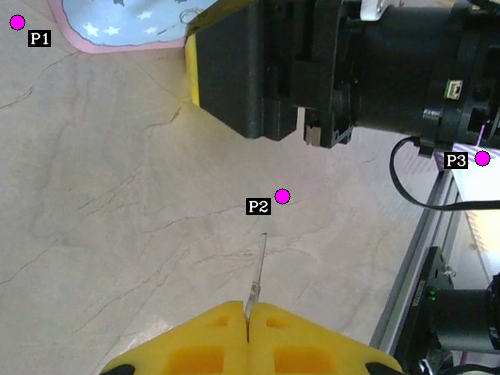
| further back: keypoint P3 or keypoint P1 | keypoint P3 |
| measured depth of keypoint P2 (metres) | 0.260 |
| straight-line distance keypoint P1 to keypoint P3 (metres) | 0.662 |
